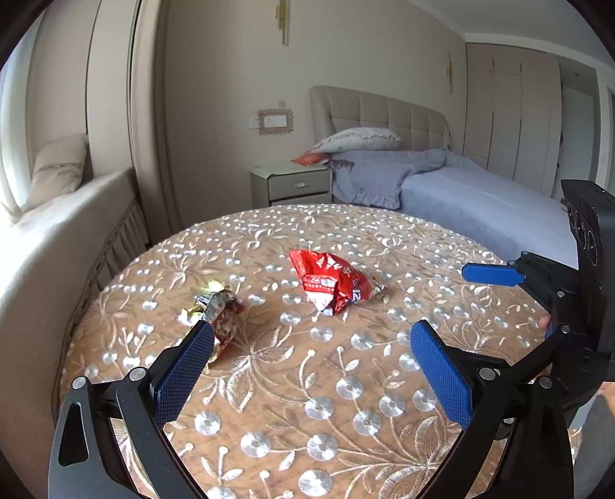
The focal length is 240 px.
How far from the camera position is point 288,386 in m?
0.189

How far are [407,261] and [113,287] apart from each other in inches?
18.96

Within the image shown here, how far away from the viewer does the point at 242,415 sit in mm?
161

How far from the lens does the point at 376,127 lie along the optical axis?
1.789 m

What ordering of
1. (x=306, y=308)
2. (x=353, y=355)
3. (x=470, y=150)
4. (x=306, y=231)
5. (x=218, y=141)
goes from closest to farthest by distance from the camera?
1. (x=353, y=355)
2. (x=306, y=308)
3. (x=306, y=231)
4. (x=218, y=141)
5. (x=470, y=150)

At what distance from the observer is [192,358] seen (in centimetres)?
8.2

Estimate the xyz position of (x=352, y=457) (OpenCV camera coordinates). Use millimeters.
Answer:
(33, 155, 130)

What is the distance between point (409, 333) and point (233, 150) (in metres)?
1.577

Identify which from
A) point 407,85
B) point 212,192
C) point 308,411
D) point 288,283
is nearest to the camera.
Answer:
point 308,411

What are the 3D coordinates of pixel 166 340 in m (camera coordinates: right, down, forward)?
(-0.158, 0.100, 0.223)

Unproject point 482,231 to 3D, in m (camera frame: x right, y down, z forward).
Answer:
(0.676, -0.077, 0.763)

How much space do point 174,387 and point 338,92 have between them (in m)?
1.958

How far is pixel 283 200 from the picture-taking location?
1.455 meters

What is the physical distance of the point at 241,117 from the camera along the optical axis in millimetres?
1401

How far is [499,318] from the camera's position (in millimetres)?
240

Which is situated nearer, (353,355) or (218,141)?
(353,355)

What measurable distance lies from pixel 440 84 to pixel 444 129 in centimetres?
58.3

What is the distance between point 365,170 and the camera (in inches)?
50.62

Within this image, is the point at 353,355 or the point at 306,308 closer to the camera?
the point at 353,355

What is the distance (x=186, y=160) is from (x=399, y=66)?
6.780 ft

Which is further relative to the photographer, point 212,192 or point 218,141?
point 212,192

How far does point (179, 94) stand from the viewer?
1.117m

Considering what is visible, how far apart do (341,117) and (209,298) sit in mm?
1773
